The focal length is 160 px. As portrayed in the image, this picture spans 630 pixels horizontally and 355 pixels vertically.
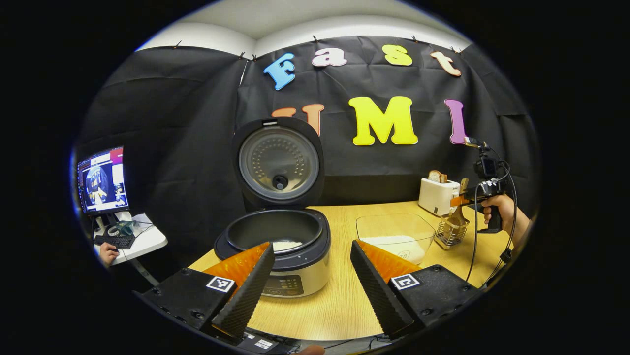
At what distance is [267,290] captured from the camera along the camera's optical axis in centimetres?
17.8

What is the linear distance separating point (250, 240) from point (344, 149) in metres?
0.61

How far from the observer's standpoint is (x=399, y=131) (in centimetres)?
63.3

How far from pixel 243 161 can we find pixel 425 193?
0.72 meters

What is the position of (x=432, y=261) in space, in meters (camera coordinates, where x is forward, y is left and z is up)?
(0.243, -0.285, -0.224)

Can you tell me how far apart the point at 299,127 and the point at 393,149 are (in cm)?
55.3

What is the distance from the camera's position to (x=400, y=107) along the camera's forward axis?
0.60 m

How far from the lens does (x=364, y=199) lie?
2.529 ft

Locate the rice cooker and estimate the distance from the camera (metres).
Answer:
[287,256], 0.195 metres

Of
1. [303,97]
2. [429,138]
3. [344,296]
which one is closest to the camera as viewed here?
[344,296]

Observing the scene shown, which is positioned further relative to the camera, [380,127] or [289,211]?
[380,127]

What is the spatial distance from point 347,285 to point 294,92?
0.97 meters

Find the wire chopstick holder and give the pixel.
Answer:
(450, 234)

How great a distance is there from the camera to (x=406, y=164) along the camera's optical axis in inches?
25.89

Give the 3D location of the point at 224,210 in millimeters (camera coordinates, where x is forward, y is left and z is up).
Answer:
(825, 546, -219)

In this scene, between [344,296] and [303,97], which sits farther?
[303,97]

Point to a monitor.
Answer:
(101,180)

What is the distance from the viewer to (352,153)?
0.72m

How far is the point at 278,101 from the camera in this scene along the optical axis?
2.623 feet

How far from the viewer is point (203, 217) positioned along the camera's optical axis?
720mm
